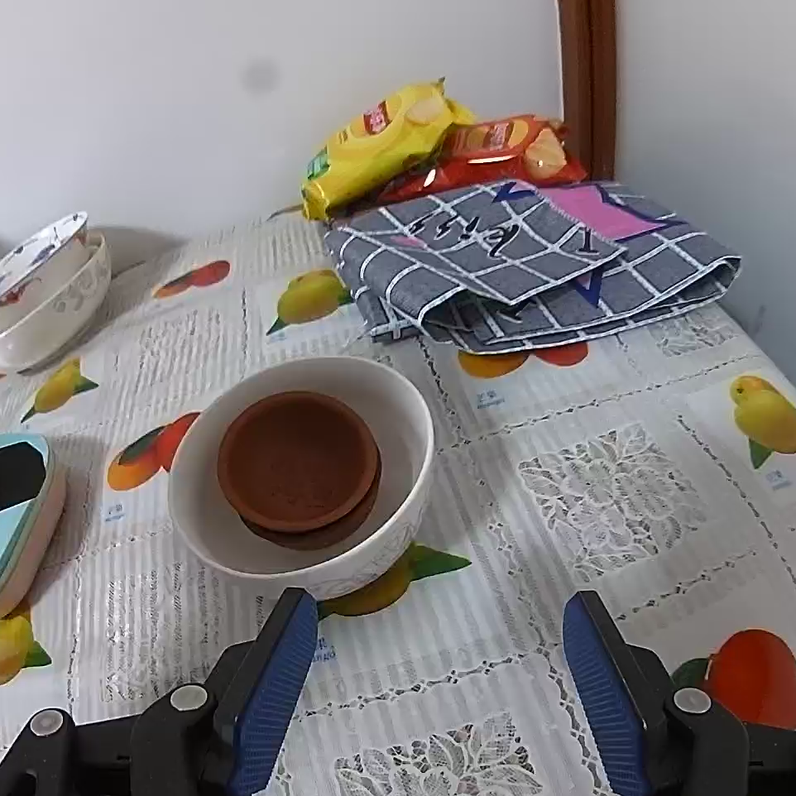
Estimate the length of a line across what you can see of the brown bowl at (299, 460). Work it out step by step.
Real size ≈ 7.1 cm
Edges: (226, 497), (366, 426)
Size in pixels = √((366 - 226)² + (497 - 426)²) = 157 px
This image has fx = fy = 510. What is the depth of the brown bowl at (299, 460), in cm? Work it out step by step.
Depth = focal length × real size / size in pixels = 510 × 7.1 / 157 = 23.1 cm
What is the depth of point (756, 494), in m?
0.23
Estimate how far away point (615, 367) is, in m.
0.30
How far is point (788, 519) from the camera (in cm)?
21.8
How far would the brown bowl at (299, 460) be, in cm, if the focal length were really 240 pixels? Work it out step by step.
Depth = focal length × real size / size in pixels = 240 × 7.1 / 157 = 10.9 cm
